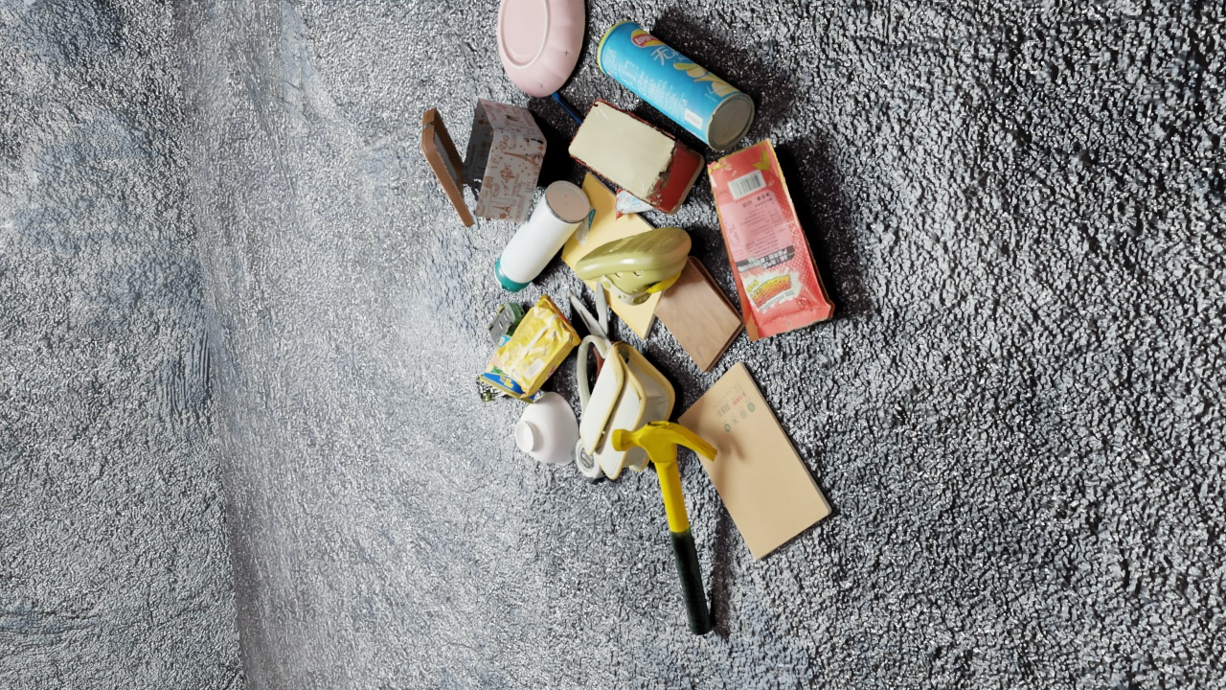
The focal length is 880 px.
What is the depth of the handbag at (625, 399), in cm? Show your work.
Edges: (592, 335), (592, 481)
Real size parallel to the image plane ≈ 20.1 cm
Size in pixels = 481 − 335 = 146 px
Distance from the camera = focal length × real size ÷ size in pixels = 880 × 20.1 ÷ 146 = 121.2 cm
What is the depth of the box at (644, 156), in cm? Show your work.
Edges: (581, 124), (690, 188)
Real size parallel to the image plane ≈ 15.7 cm
Size in pixels = √((690 − 581)² + (188 − 124)²) = 126 px
Distance from the camera = focal length × real size ÷ size in pixels = 880 × 15.7 ÷ 126 = 109.7 cm
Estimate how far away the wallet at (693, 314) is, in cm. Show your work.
Edges: (691, 256), (707, 370)
Real size parallel to the image plane ≈ 14.4 cm
Size in pixels = √((707 − 691)² + (370 − 256)²) = 115 px
Distance from the camera = focal length × real size ÷ size in pixels = 880 × 14.4 ÷ 115 = 110.2 cm
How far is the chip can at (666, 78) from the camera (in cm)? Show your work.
Edges: (602, 37), (746, 133)
Real size parallel to the image plane ≈ 20.3 cm
Size in pixels = √((746 − 602)² + (133 − 37)²) = 173 px
Distance from the camera = focal length × real size ÷ size in pixels = 880 × 20.3 ÷ 173 = 103.3 cm
